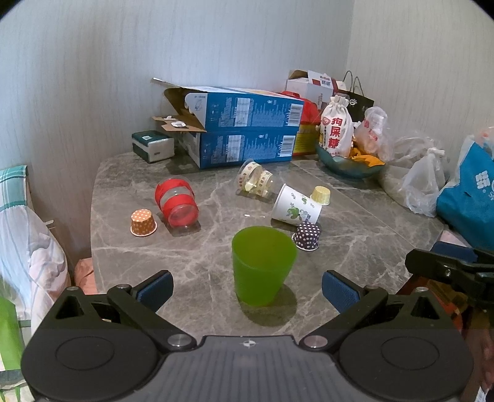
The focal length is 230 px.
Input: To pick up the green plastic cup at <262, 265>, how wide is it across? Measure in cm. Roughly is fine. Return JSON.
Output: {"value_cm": 6}
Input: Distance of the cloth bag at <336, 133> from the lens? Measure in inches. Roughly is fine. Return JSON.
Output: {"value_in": 23}
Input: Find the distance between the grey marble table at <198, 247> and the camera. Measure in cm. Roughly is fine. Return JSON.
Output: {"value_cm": 35}
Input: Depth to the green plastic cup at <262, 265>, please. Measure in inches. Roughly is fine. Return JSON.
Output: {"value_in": 9}
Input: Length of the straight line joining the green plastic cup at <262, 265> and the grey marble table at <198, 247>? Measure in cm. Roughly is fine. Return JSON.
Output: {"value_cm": 14}
